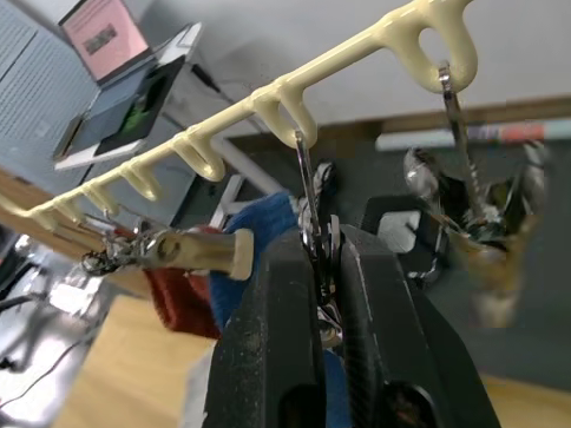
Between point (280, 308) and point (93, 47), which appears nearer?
point (280, 308)

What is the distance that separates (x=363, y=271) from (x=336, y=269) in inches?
0.53

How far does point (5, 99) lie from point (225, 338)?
1.75 m

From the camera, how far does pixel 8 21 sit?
1483 millimetres

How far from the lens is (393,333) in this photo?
6.7 centimetres

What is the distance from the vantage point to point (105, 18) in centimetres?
123.5

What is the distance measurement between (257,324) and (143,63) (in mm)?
1320

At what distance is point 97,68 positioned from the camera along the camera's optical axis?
1.36 m

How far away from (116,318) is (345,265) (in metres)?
0.61

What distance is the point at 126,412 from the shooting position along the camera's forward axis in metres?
0.51

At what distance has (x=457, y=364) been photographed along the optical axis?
2.58 inches

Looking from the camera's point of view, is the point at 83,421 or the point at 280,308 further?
the point at 83,421

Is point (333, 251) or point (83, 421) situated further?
point (83, 421)

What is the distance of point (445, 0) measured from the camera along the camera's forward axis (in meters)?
0.09

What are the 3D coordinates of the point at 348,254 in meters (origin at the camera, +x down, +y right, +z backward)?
(0.008, 0.012, -0.088)

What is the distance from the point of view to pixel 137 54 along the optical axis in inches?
48.97

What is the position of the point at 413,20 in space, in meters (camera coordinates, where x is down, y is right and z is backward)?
(-0.040, 0.026, -0.092)
